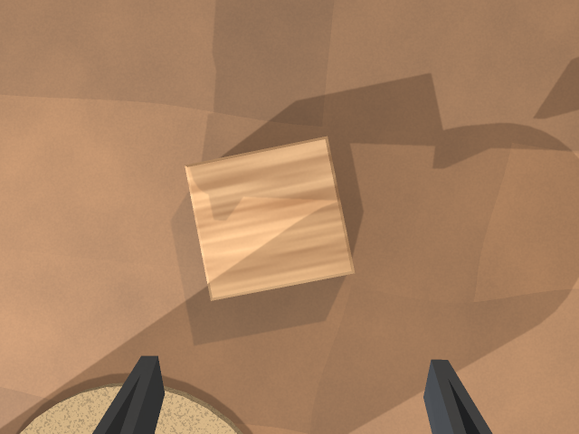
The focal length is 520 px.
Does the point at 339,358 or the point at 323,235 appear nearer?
the point at 323,235

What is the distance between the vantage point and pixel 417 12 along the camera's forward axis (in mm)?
173

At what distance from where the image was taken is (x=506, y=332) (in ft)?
0.557

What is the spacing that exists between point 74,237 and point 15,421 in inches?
2.61

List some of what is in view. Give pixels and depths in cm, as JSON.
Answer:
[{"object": "block", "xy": [270, 219], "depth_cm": 15.2}]

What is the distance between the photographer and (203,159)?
6.91 inches

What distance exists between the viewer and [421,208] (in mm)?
172

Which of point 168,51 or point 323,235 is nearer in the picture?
point 323,235

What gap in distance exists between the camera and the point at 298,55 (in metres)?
0.175

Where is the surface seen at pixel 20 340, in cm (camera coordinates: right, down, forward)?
(-9.2, 4.2, 17.7)

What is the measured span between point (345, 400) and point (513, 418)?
0.181 feet

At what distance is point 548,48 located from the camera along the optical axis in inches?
6.73

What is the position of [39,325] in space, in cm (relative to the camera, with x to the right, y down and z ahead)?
(-8.6, 3.7, 17.7)

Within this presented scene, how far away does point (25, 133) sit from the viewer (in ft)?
0.585

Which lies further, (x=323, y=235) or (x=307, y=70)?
(x=307, y=70)

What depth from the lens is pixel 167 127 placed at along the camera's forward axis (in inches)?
6.94

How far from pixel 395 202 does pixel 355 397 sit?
6.6cm

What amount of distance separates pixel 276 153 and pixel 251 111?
0.097 ft
